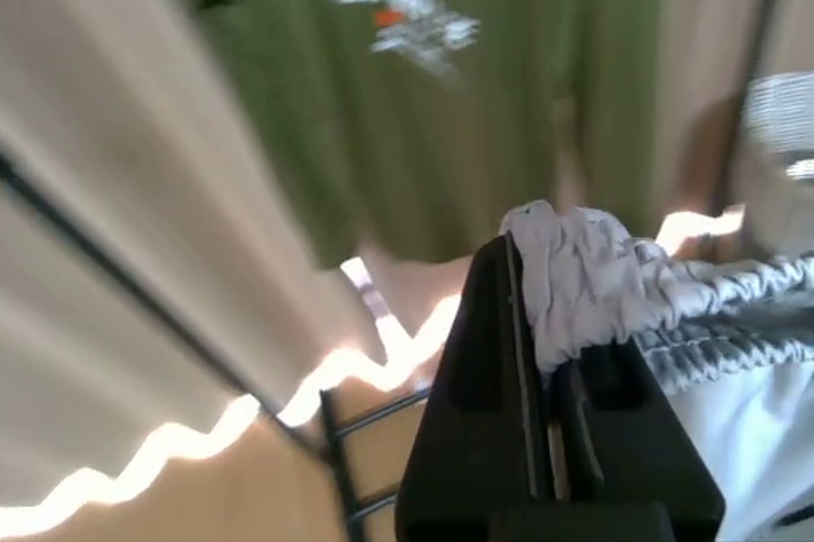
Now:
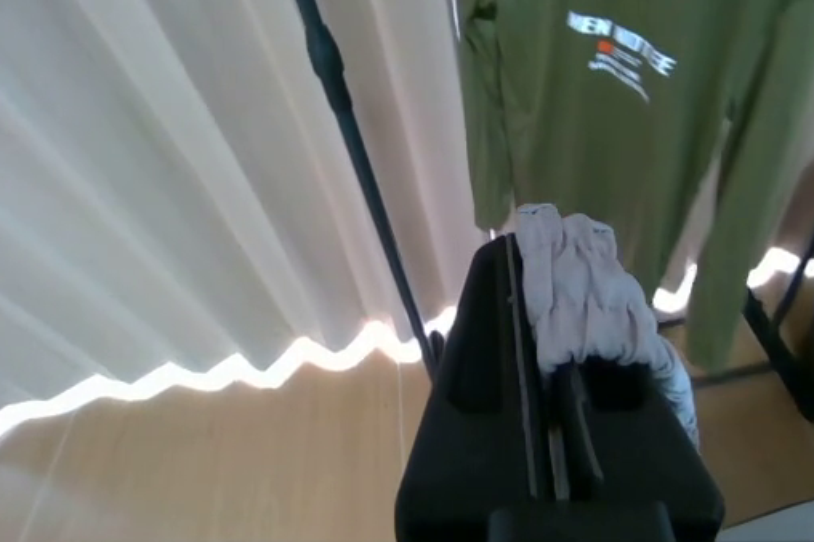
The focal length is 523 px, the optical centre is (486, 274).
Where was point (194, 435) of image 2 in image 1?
out of view
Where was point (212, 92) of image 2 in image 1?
out of view
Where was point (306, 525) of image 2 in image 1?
out of view
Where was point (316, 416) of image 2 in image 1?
[183, 525]
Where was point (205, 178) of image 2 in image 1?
out of view
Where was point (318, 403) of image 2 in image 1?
[183, 508]
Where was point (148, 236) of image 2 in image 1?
out of view
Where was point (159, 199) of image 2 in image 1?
out of view
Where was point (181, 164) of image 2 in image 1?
out of view
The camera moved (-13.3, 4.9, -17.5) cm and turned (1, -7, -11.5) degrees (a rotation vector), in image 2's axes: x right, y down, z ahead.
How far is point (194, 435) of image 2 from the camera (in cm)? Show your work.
In image 1: out of view, so can't triangulate
Depth: about 119.0 cm
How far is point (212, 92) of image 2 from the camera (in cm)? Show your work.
In image 1: out of view, so can't triangulate
Depth: about 72.7 cm
